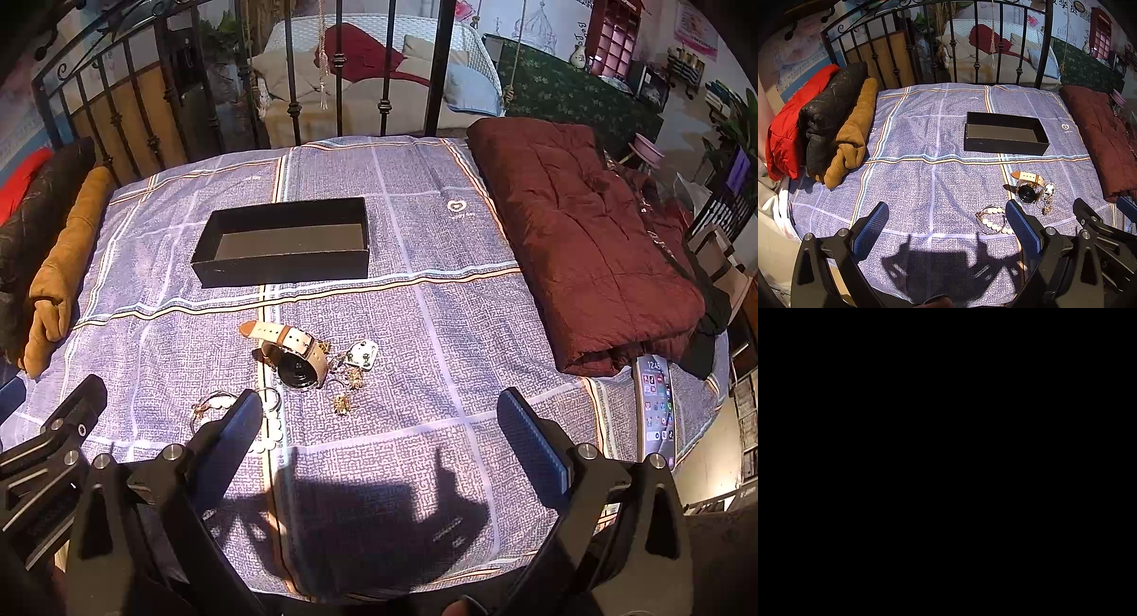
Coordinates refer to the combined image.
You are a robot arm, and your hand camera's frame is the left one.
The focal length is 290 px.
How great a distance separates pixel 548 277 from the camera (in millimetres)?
268

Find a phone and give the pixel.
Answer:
(656, 403)

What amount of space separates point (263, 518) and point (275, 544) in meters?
0.02

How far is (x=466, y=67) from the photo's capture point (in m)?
1.06

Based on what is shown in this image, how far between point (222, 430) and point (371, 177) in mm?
422

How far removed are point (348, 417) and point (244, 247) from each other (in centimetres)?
24.4

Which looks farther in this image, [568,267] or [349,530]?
[568,267]

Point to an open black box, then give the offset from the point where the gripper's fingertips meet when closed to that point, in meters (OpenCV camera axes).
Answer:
(284, 244), offset (-0.114, -0.113, 0.209)

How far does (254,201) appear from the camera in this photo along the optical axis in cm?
38.8

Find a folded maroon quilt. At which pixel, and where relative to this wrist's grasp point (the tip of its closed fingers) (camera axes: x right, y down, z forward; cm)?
(582, 246), offset (22.8, -10.3, 13.2)

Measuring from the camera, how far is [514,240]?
33.0 cm

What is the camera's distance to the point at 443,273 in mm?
322

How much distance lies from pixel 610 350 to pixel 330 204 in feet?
1.17

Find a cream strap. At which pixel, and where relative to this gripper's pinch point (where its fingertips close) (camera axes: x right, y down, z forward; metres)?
(297, 339), offset (-0.060, -0.012, 0.078)

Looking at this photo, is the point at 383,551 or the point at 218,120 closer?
the point at 383,551

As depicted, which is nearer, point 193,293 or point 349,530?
point 349,530

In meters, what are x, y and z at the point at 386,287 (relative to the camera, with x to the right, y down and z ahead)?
(0.009, -0.020, 0.305)

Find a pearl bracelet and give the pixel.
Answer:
[216,405]

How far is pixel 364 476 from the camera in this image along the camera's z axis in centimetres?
19.1

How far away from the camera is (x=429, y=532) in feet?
0.54

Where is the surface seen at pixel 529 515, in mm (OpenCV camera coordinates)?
(122, 167, 165)

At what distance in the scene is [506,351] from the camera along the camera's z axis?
0.26 metres

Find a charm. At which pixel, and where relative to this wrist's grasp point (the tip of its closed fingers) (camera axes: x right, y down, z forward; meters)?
(353, 375), offset (-0.022, 0.021, 0.112)
